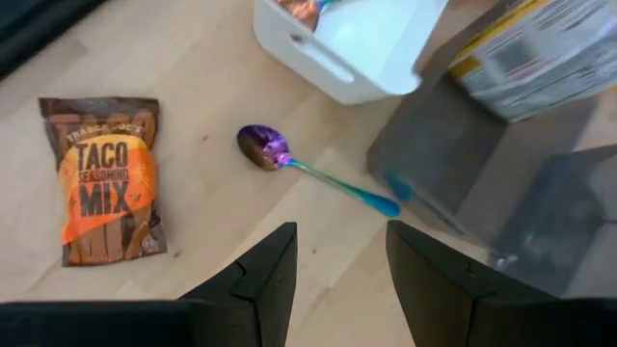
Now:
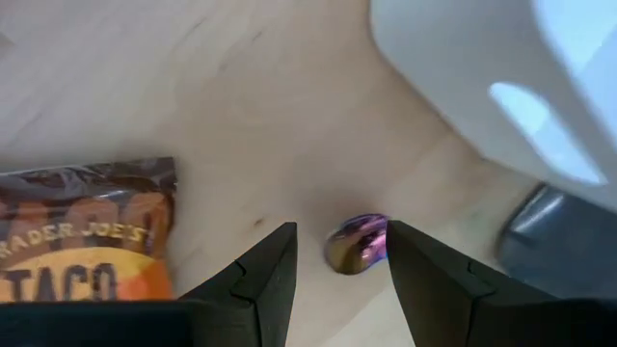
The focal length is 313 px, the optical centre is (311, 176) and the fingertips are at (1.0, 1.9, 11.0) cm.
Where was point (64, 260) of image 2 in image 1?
[103, 140]
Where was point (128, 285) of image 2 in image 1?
[132, 152]
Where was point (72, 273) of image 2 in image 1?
[107, 146]
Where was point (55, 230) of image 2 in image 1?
[100, 127]
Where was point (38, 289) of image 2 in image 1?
[90, 152]
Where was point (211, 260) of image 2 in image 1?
[179, 161]
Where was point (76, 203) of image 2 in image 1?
[110, 117]
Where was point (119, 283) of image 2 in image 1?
[128, 151]
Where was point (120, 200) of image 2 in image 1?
[131, 115]
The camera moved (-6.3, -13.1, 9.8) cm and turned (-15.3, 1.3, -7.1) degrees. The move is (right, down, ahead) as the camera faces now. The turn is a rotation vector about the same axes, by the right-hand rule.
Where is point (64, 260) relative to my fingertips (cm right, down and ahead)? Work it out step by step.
Same point in image 1: (103, 140)
Lens distortion: small
With the camera's turn undone = (103, 140) rotated by (15.3, -1.3, 7.1) degrees = (87, 20)
Parallax in y = 20 − 260 = -240 px
Pixels from centre = 20 − 176 = -156 px
Depth = (focal length × move down − pixels from centre × move ahead) / parallax = (313 × (-13.1) − (-156) × 9.8) / (-240) = (-4100.3 − (-1528.8)) / (-240) = -2571.5 / (-240) = 10.7 cm
Right of the camera ≈ -8.6 cm
Down from the camera ≈ 2.9 cm
Offset = (right, down, depth) − fingertips = (-8.6, 2.9, 10.7) − (1.0, 1.9, 11.0) = (-9.6, 1.0, -0.3) cm
Would the fingertips close on that exact spot? no
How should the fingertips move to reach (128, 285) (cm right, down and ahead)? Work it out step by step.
Same point in image 1: (132, 152)
Lens distortion: small
With the camera's turn undone = (132, 152) rotated by (15.3, -1.3, 7.1) degrees = (120, 38)
Parallax in y = 38 − 285 = -247 px
Pixels from centre = 38 − 176 = -138 px
Depth = (focal length × move down − pixels from centre × move ahead) / parallax = (313 × (-13.1) − (-138) × 9.8) / (-247) = (-4100.3 − (-1352.4)) / (-247) = -2747.9 / (-247) = 11.1 cm
Right of the camera = (x − centre x) × depth / focal length = (128 − 311) × 11.1 / 313 = -6.5 cm
Down from the camera = (y − centre y) × depth / focal length = (285 − 176) × 11.1 / 313 = 3.9 cm
Offset = (right, down, depth) − fingertips = (-6.5, 3.9, 11.1) − (1.0, 1.9, 11.0) = (-7.5, 2.0, 0.1) cm
Would the fingertips close on that exact spot? no
